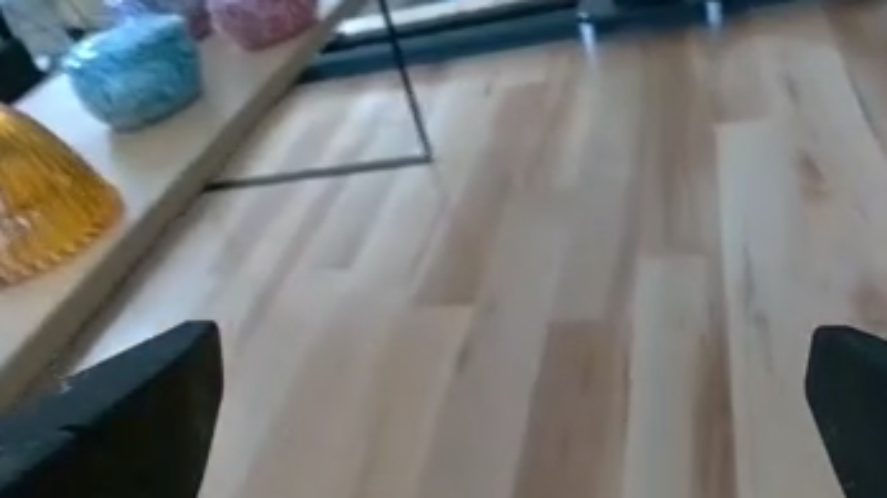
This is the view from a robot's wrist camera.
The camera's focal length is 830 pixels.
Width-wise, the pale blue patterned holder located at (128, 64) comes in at 6.1cm.
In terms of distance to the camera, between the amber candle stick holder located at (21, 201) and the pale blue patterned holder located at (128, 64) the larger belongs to the pale blue patterned holder.
